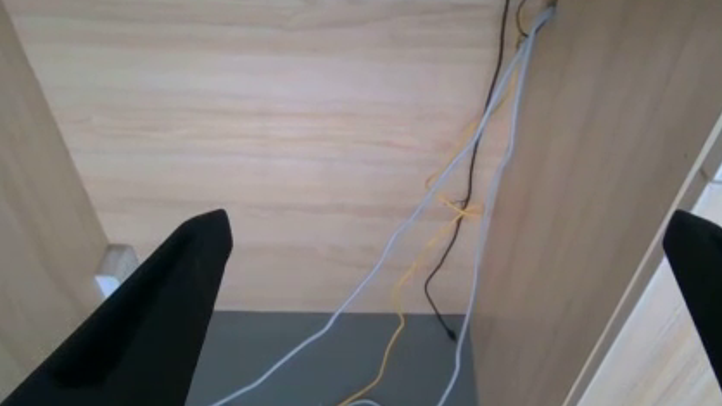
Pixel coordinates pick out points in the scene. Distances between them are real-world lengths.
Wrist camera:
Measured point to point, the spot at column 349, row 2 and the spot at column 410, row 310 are 26 inches apart.
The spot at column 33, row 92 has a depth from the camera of 35 inches.
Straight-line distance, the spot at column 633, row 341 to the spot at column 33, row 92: 34 inches.
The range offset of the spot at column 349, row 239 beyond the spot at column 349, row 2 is 11 inches.
